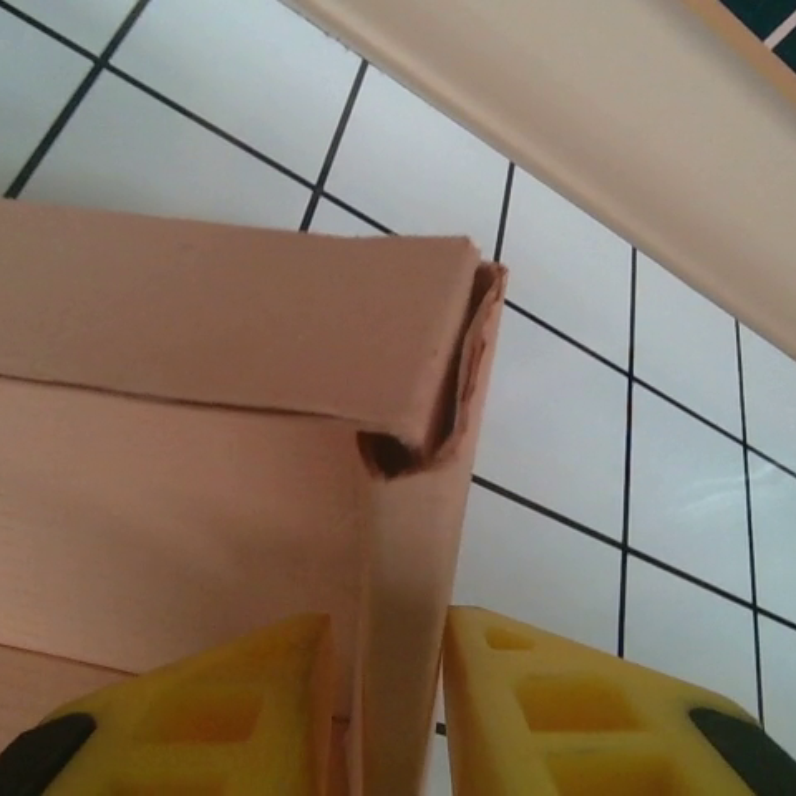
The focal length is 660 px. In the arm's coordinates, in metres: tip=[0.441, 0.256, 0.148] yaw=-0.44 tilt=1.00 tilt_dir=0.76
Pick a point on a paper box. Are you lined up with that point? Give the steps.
Paper box: pixel (133, 506)
Going straight down, the gripper lands at: (168, 683)
Error right in the image ≈ -0.030 m
Error up in the image ≈ 0.029 m
Image right, in the arm's axes = (cos(yaw), sin(yaw)) = (cos(-0.44), sin(-0.44)) = (0.905, -0.426)
Image up, in the arm's axes = (-sin(yaw), cos(yaw)) = (0.426, 0.905)
Move = error right · image right + error up · image up = -0.030 · (0.905, -0.426) + 0.029 · (0.426, 0.905) = (-0.015, 0.039) m
New position = tip + move = (0.441, 0.256) + (-0.015, 0.039) = (0.426, 0.295) m
Length of the move = √((-0.015)² + 0.039²) = 0.042 m
Lined up (within 0.02 m)? 0.042 ≥ 0.02, so no
